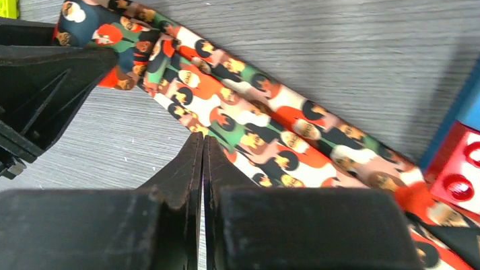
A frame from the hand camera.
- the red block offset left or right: 4.2 inches to the right
